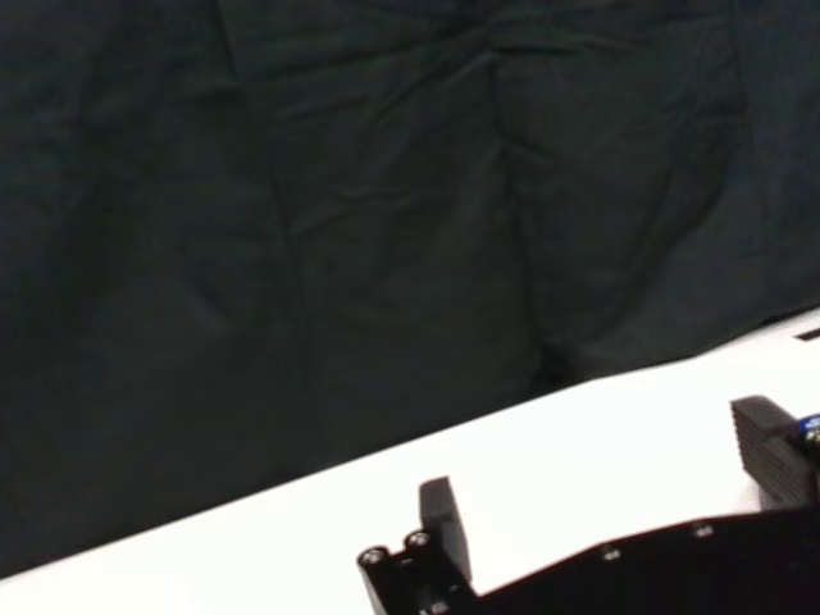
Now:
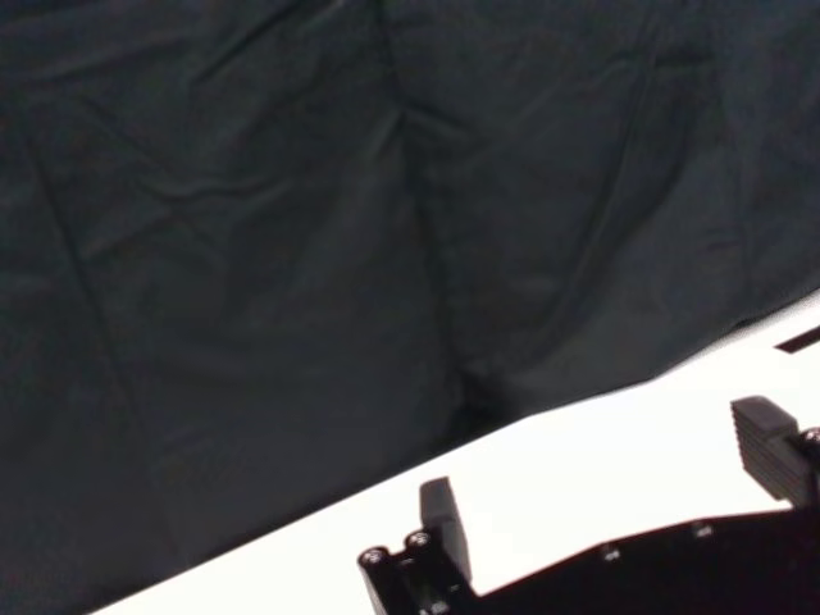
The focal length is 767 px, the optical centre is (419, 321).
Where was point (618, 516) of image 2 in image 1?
[647, 436]
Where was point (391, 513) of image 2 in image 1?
[482, 434]
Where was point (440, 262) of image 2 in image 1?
[527, 256]
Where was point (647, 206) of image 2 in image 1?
[690, 220]
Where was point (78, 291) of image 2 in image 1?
[286, 257]
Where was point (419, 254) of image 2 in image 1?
[512, 249]
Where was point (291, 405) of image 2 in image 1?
[414, 351]
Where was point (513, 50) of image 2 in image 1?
[587, 103]
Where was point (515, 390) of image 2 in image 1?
[582, 358]
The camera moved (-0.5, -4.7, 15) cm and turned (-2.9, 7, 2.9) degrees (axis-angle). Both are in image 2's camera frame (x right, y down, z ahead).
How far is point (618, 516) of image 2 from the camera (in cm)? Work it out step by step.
Match in image 1: (647, 436)
Lens distortion: small
With the camera's turn undone = (647, 436) rotated by (2.9, -7, -2.9) degrees = (551, 385)
Shift in y = 385 - 516 = -131 px
Pixels from centre = 385 - 321 = 64 px
Depth = (focal length * move down - pixels from centre * move ahead) / shift = (767 * (-4.7) - 64 * 15) / (-131) = (-3604.9 - 960) / (-131) = -4564.9 / (-131) = 34.8 cm
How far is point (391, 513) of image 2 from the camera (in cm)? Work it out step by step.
Match in image 1: (482, 434)
Lens distortion: small
With the camera's turn undone = (482, 434) rotated by (2.9, -7, -2.9) degrees = (393, 393)
Shift in y = 393 - 513 = -120 px
Pixels from centre = 393 - 321 = 72 px
Depth = (focal length * move down - pixels from centre * move ahead) / shift = (767 * (-4.7) - 72 * 15) / (-120) = (-3604.9 - 1080) / (-120) = -4684.9 / (-120) = 39.0 cm
